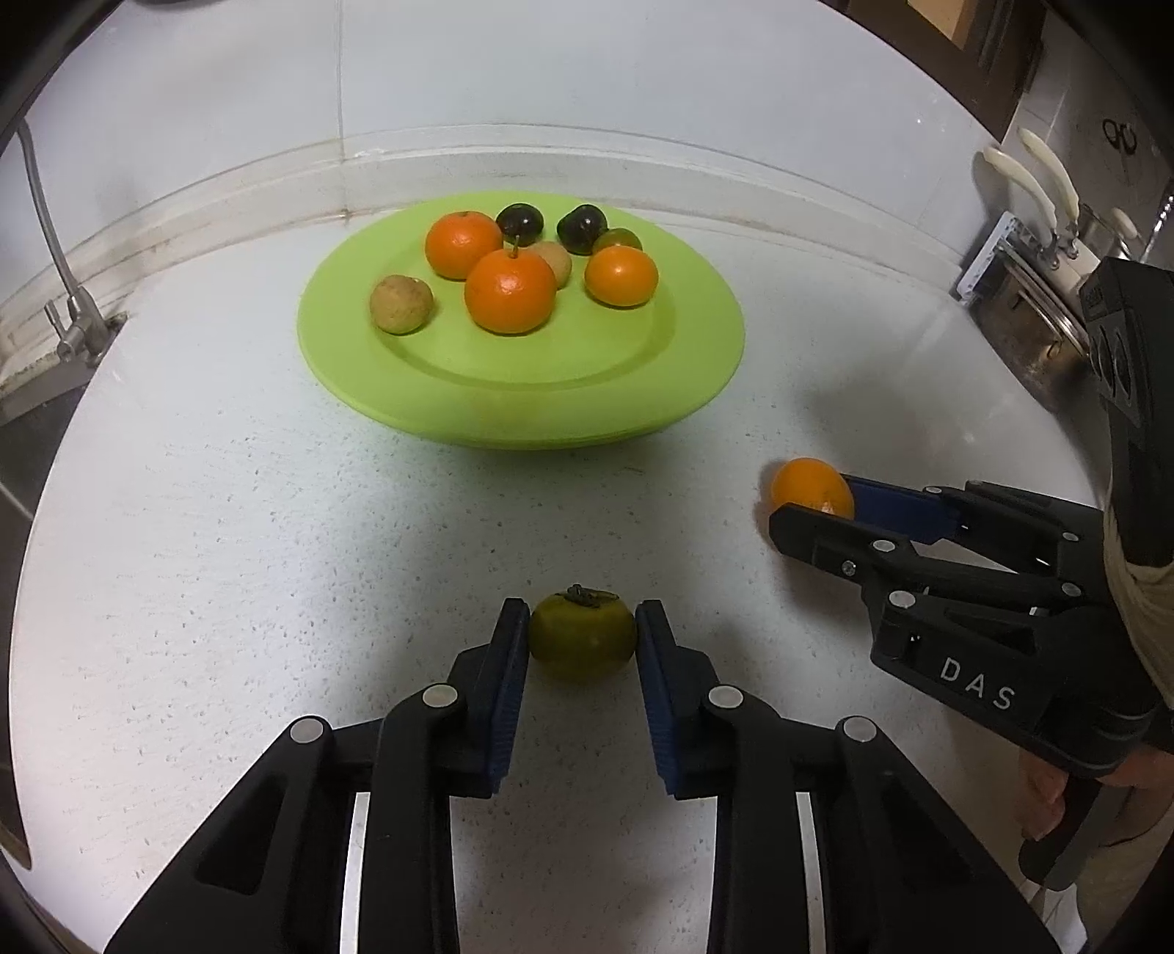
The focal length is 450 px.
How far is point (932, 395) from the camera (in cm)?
25.2
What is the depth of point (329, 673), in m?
0.113
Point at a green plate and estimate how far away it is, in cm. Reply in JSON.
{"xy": [596, 376], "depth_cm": 18.4}
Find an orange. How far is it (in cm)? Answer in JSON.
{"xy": [458, 240], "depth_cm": 19.1}
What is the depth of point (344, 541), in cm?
13.6
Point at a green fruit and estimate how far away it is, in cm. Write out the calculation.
Position in the image: (580, 630)
Edges: (563, 593), (601, 677)
Apparent span = √((601 − 563)² + (677 − 593)²) = 92 px
Actual span ≈ 2.4 cm
Depth = focal length × actual span / apparent span = 450 × 2.4 / 92 = 11.7 cm
